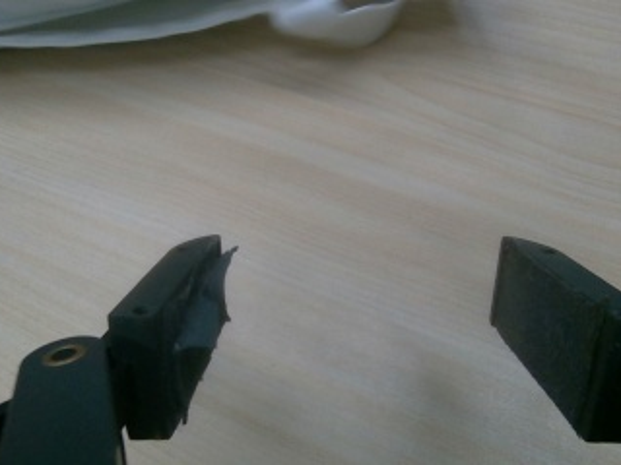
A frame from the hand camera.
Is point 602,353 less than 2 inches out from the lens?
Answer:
No
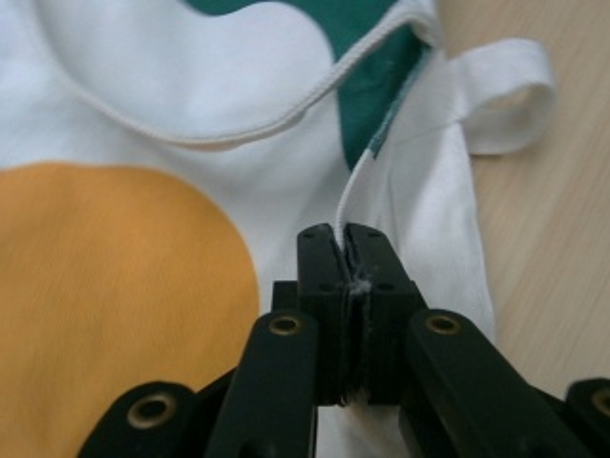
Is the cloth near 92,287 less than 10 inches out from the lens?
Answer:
Yes
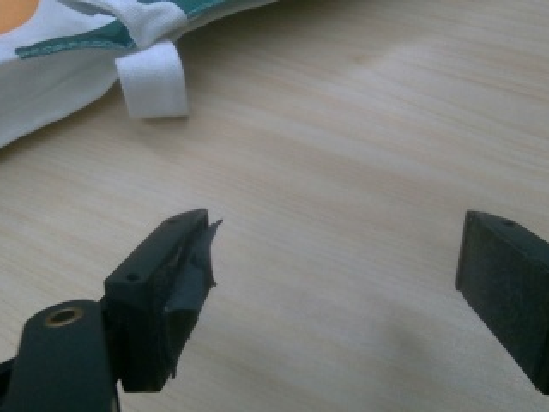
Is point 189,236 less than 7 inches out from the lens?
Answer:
Yes
